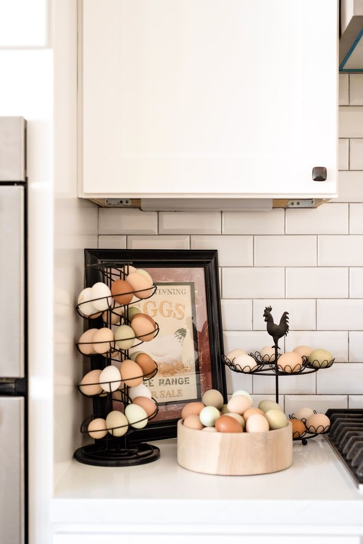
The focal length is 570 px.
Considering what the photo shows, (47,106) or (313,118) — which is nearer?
(47,106)

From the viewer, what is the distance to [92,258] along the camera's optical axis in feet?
4.95

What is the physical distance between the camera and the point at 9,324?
1.10 meters

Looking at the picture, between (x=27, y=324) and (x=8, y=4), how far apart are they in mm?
638

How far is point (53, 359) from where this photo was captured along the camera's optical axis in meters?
1.13

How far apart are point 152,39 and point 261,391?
1005 mm

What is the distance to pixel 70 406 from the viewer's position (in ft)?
4.27

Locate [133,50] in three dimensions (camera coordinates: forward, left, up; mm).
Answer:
(1356, 115, 527)

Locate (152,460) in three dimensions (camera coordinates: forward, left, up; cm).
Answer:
(130, 7, -44)

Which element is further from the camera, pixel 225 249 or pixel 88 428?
pixel 225 249

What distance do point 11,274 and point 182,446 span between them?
0.53 meters

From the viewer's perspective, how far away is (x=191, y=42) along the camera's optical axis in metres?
1.36

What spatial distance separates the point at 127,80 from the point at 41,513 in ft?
3.20

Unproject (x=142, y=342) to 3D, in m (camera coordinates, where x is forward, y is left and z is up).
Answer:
(1.38, 0.10, -0.17)

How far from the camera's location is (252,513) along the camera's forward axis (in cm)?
107

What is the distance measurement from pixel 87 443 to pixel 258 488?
51cm

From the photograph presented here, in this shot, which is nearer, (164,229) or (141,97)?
(141,97)

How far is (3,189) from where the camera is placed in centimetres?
110

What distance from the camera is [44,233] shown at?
113 centimetres

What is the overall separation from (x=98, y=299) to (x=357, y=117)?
957 mm

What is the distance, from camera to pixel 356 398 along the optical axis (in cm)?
167

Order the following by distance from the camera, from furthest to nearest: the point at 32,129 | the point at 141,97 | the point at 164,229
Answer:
the point at 164,229 → the point at 141,97 → the point at 32,129

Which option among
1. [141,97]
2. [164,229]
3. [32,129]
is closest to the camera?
[32,129]
